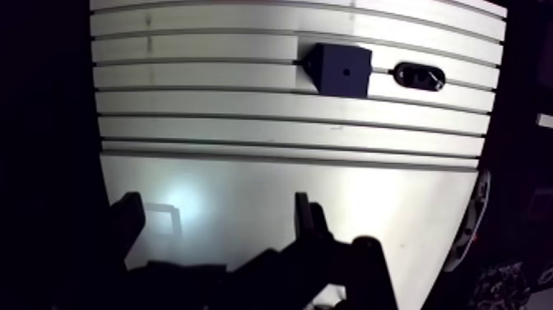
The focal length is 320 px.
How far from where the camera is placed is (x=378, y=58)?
0.502m

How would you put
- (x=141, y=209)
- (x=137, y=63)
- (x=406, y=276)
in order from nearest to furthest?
1. (x=141, y=209)
2. (x=137, y=63)
3. (x=406, y=276)

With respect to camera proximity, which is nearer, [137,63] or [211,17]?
[211,17]

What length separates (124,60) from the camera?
507 mm

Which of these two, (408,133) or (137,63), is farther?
(408,133)

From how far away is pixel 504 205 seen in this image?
69.76 inches

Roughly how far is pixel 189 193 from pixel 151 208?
0.095m

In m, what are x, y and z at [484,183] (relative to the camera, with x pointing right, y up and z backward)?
(0.470, -0.044, -0.588)

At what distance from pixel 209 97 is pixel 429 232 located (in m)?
0.550

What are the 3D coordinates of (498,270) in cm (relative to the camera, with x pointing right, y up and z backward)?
(176.9, -84.1, -191.0)

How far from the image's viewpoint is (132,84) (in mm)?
521

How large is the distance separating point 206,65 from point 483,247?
7.644 feet

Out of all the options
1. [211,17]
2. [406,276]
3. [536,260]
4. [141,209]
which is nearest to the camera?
[141,209]

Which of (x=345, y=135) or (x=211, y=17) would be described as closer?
(x=211, y=17)

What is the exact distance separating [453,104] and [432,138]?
3.18 inches

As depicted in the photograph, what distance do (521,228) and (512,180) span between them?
539 millimetres

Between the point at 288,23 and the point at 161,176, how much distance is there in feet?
1.199

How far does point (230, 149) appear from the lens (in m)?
0.576

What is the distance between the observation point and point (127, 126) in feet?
1.825

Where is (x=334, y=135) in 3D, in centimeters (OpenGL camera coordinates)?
(11.1, 5.0, -56.3)

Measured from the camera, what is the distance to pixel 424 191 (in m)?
0.600

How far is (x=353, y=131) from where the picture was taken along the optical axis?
55.9 centimetres

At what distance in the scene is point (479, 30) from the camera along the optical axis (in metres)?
0.468
